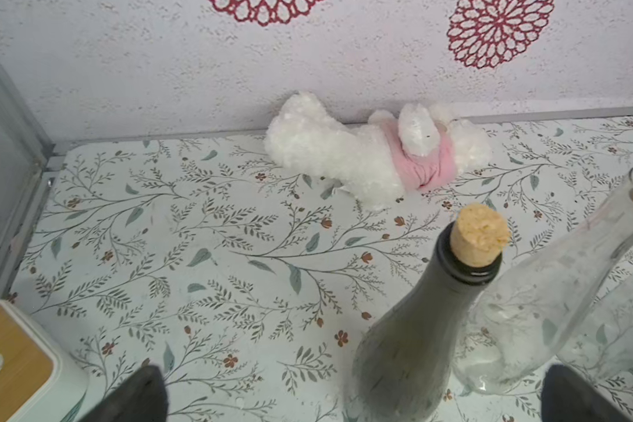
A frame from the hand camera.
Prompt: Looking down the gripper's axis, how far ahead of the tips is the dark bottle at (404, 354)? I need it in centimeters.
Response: 11.0 centimeters

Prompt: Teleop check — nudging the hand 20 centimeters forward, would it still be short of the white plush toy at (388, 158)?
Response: Yes

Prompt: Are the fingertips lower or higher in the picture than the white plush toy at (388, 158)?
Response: Lower

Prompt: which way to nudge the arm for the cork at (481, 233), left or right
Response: Right

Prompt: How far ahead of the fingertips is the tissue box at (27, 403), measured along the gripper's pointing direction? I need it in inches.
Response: 6.1 inches

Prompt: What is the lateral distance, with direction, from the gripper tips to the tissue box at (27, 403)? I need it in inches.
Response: Left: 11.5 inches

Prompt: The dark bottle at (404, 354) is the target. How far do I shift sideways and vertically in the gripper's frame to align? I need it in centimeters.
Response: Right: 2.9 centimeters; down: 13.0 centimeters

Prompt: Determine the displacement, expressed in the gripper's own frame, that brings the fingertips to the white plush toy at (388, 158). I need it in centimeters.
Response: Right: 3.7 centimeters; down: 13.6 centimeters; forward: 39.0 centimeters

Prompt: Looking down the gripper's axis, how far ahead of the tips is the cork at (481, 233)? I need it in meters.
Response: 0.069 meters

